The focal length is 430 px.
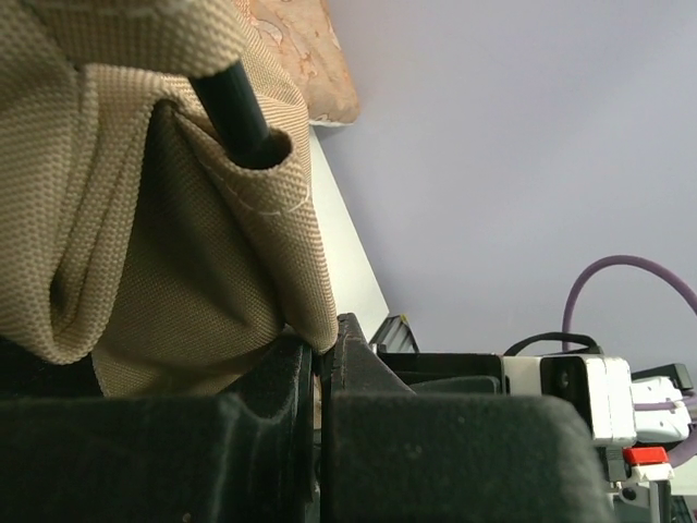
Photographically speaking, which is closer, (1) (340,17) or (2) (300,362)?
(2) (300,362)

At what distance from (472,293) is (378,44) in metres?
0.470

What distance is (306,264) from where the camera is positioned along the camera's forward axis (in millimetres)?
96

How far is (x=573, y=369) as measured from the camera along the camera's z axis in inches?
8.18

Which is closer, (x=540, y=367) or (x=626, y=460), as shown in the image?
(x=626, y=460)

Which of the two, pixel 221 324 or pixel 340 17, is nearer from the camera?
pixel 221 324

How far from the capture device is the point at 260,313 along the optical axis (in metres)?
0.109

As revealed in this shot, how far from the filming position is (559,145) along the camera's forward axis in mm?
655

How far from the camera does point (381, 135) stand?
2.506ft

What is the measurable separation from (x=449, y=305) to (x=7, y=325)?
0.798 m

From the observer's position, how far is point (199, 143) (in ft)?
0.263

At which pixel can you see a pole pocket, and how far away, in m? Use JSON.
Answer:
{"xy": [256, 153], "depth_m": 0.078}

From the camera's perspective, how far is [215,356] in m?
0.119

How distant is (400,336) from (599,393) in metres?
0.665

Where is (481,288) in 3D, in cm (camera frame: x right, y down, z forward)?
(24.3, 4.0, 79.3)

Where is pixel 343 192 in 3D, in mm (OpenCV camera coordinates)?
(-15, -145, 831)

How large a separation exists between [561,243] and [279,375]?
0.721 meters

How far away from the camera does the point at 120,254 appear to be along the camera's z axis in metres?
0.091
